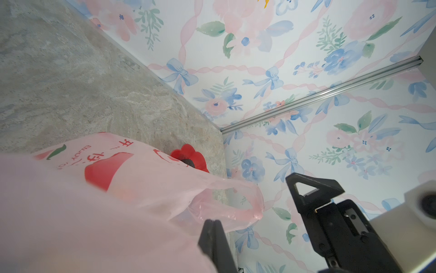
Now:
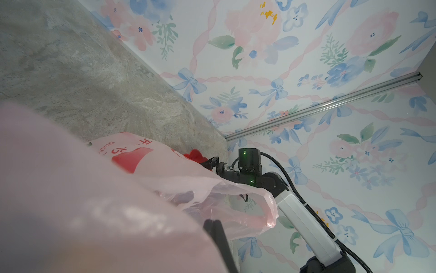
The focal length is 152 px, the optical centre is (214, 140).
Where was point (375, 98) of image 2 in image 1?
[373, 85]
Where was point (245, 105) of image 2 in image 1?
[240, 96]
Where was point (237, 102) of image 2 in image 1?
[231, 93]
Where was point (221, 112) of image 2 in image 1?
[215, 104]
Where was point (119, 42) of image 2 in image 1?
[99, 31]
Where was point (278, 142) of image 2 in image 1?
[275, 133]
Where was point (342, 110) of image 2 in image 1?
[340, 98]
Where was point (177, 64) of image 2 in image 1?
[165, 54]
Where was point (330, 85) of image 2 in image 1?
[327, 72]
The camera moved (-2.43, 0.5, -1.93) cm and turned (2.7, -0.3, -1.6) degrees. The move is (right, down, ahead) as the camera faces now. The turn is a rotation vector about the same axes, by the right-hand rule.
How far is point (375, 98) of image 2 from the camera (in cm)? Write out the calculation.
Same point in image 1: (373, 85)
Lens distortion: small
Corrected for the turn = (373, 85) rotated by (-2.7, 0.3, 1.6) degrees = (374, 97)
Disparity in x = 374 − 375 = -1 px, too small to triangulate
Depth ≈ 75.0 cm
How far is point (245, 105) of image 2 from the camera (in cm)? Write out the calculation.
Same point in image 1: (240, 96)
Lens distortion: small
Corrected for the turn = (240, 96) rotated by (-2.7, 0.3, 1.6) degrees = (242, 104)
Disparity in x = 242 − 245 = -3 px, too small to triangulate
Depth ≈ 80.6 cm
